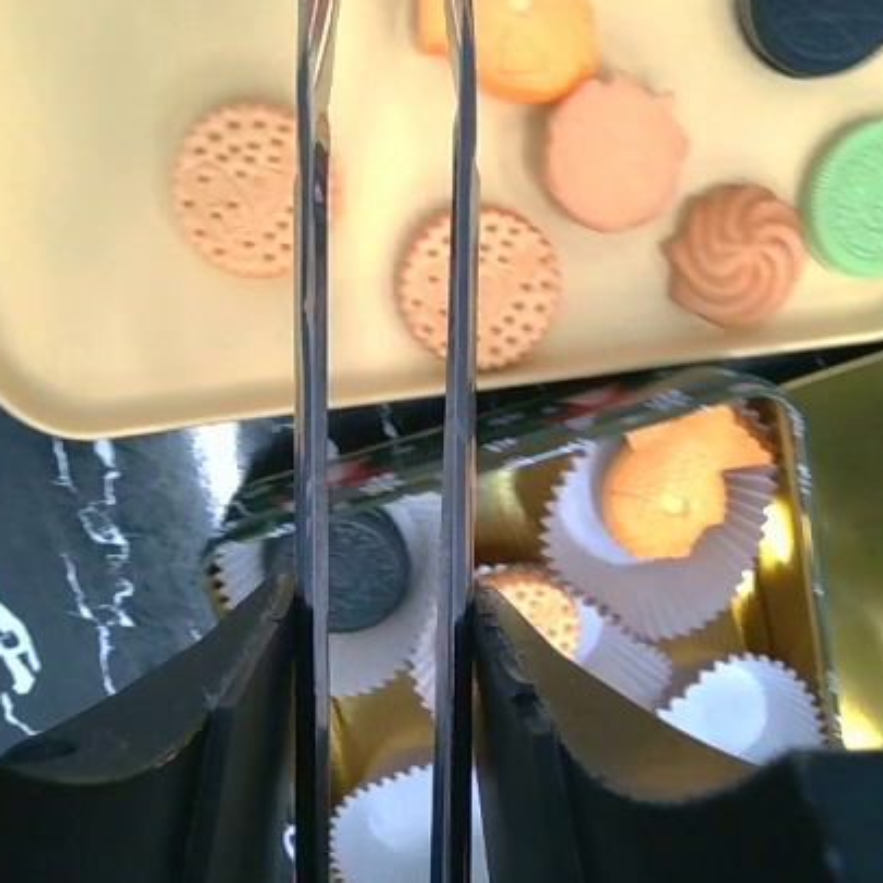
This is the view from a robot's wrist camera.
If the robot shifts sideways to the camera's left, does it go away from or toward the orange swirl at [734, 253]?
Away from.
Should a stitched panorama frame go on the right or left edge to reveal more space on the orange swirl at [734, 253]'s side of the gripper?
Right.
